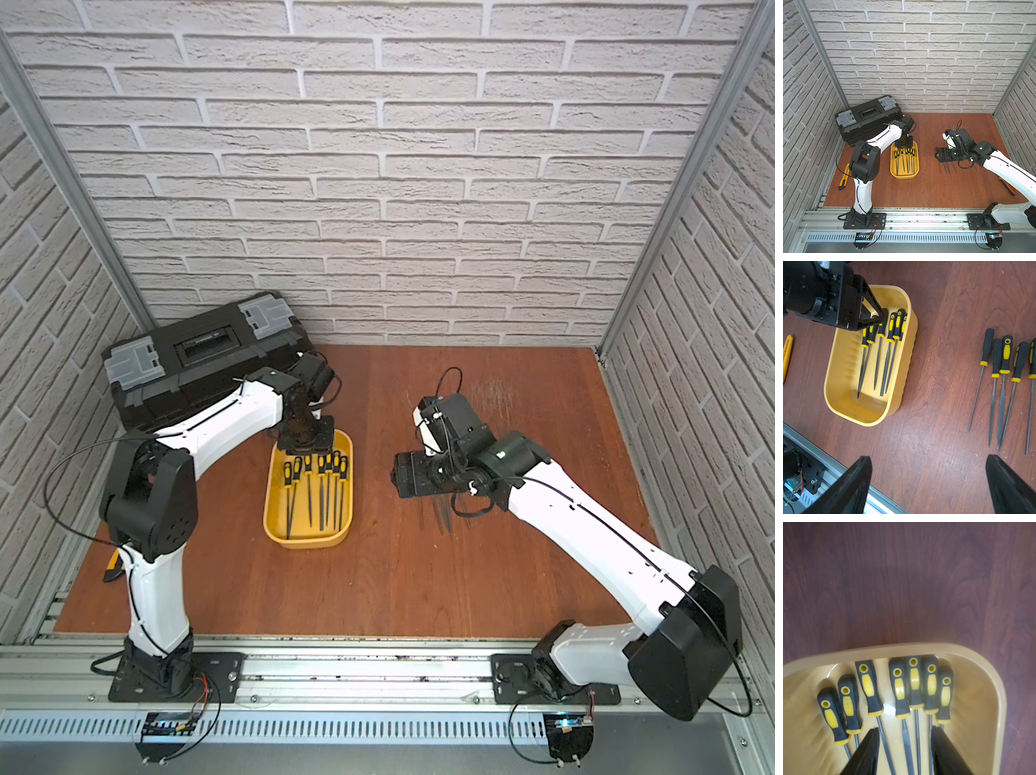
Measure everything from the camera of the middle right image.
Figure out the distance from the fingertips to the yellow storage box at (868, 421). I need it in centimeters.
20.3
